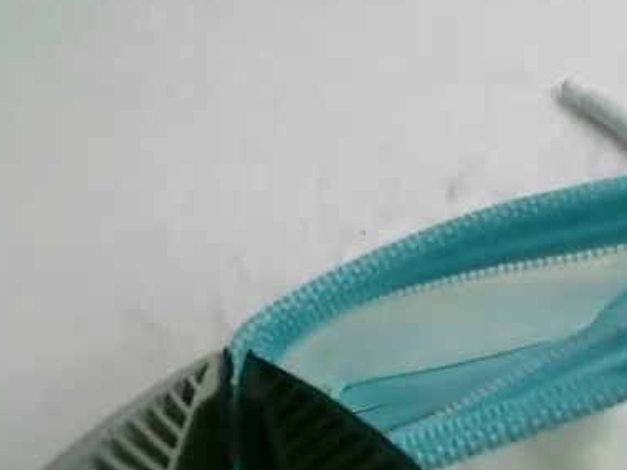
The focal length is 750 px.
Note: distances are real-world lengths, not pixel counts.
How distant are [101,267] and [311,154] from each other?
128 mm

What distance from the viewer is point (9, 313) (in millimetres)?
392

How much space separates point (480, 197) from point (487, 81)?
0.07 metres

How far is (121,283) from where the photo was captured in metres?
0.39

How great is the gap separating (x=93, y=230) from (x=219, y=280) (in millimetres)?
84

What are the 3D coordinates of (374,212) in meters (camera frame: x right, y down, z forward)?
(0.030, -0.011, 0.380)

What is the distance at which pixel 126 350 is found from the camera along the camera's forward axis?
14.46 inches

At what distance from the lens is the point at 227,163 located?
41.5cm

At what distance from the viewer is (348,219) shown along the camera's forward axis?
38.1 cm

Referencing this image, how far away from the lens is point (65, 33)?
0.50 meters

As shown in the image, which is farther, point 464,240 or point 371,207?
point 371,207

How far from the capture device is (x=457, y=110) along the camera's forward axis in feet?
1.32

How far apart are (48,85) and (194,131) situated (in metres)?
0.12

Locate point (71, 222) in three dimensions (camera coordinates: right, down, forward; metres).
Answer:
(-0.136, -0.007, 0.414)

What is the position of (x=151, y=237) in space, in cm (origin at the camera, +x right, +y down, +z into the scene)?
(-8.7, 0.1, 39.8)

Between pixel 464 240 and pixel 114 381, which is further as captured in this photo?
pixel 114 381

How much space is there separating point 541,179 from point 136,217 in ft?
0.69

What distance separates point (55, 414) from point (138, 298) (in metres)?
0.07

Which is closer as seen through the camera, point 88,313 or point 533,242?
point 533,242

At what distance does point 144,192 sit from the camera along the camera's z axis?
0.41 m

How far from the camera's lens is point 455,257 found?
15.4 centimetres
